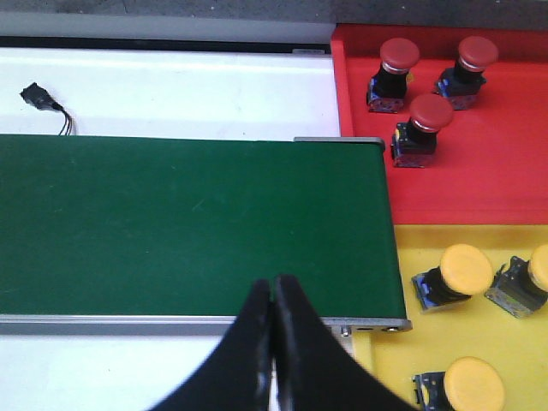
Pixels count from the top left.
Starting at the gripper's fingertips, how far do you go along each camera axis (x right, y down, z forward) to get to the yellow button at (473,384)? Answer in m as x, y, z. (0.124, 0.087, 0.152)
